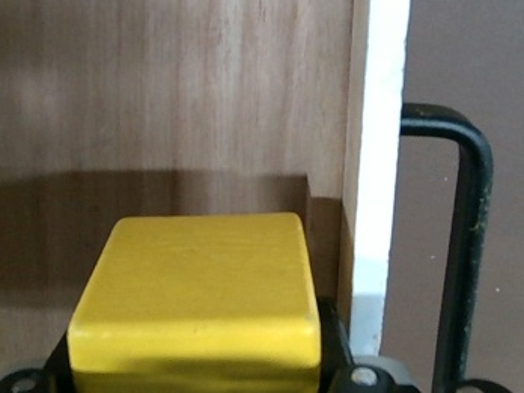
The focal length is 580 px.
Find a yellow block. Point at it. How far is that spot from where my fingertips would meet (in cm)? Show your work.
Where the fingertips would meet: pixel (209, 324), depth ≈ 16.4 cm
Yellow block: pixel (196, 345), depth ≈ 11.6 cm
Ahead = object depth - fingertip depth = 11.6 - 16.4 = -4.8 cm
Right of the fingertips ≈ 0.1 cm
Down from the fingertips ≈ -1.3 cm
Straight-line distance = sqrt(ahead^2 + right^2 + down^2) = sqrt((-4.8)^2 + 0.1^2 + (-1.3)^2) = 5.0 cm
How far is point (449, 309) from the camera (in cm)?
19.7
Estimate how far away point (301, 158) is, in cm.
19.6
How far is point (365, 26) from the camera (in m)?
0.14
